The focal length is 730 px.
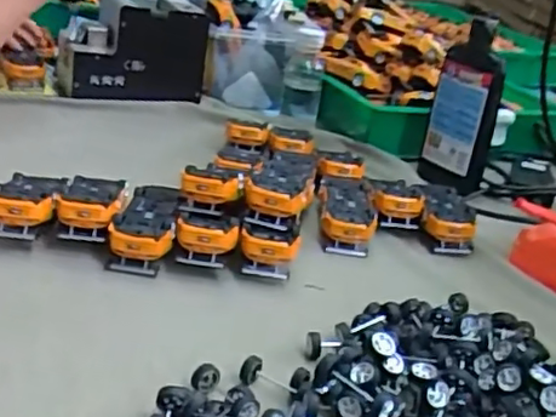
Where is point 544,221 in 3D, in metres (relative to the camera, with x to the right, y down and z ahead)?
(0.272, 0.013, 0.737)

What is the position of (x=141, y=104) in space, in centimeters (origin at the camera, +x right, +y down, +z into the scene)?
(-18.3, -13.8, 98.8)

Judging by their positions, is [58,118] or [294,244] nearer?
[294,244]

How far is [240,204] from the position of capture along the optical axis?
0.65 meters

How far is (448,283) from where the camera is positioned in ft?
2.28

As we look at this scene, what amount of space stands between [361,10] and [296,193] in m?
0.49

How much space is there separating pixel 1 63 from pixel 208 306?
21.19 inches

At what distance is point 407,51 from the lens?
100.8cm

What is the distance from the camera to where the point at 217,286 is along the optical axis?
0.63 meters

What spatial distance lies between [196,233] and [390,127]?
0.43 meters

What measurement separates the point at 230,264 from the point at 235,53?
481 mm

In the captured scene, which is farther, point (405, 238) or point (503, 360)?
point (405, 238)

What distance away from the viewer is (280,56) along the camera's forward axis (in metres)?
1.06

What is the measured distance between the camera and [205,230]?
62.3 cm

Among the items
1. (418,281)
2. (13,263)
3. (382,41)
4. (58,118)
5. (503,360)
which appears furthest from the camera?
(382,41)

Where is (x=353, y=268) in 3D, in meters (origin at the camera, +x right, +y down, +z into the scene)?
(0.071, 0.057, 0.692)

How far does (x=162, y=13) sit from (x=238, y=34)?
11.4cm

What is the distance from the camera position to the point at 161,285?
2.041 ft

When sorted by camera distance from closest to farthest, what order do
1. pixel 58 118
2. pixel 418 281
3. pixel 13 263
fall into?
pixel 13 263
pixel 418 281
pixel 58 118

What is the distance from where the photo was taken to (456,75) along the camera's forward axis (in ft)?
2.78

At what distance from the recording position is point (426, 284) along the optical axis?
2.233 ft

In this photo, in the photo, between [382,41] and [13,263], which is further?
[382,41]

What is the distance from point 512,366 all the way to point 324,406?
138 millimetres
